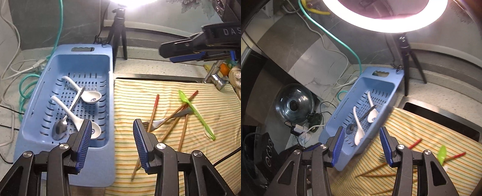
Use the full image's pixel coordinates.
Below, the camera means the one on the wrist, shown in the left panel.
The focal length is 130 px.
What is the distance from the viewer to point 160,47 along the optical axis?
0.15 metres

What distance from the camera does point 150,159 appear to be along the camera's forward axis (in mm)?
70

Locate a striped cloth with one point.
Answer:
[182, 188]

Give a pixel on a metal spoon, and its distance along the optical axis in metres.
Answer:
[59,130], 0.268 metres

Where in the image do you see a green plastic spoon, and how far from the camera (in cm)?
[197,115], 30.0 cm

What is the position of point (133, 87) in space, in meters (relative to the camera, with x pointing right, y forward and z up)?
(0.036, 0.344, 0.028)

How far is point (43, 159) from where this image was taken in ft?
0.22

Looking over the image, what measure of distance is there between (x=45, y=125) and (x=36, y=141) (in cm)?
9.3

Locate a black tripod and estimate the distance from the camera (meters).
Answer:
(119, 35), 0.351 meters

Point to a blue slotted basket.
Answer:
(97, 162)

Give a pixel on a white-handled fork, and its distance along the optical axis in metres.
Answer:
(156, 123), 0.282 metres

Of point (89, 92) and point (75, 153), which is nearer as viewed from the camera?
point (75, 153)

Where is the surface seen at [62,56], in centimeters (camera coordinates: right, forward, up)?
(-17.3, 33.7, 12.4)

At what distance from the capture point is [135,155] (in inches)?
9.10

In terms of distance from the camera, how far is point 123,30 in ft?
1.20

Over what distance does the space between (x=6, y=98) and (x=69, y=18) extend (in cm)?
35.6

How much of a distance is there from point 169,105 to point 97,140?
201 millimetres

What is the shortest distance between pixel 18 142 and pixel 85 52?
0.30 meters

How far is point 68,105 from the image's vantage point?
31.6 centimetres

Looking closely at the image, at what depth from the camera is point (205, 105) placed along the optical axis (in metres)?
0.33

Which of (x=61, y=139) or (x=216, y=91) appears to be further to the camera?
(x=216, y=91)

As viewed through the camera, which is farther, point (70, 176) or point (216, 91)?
point (216, 91)

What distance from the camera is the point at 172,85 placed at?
36.5cm
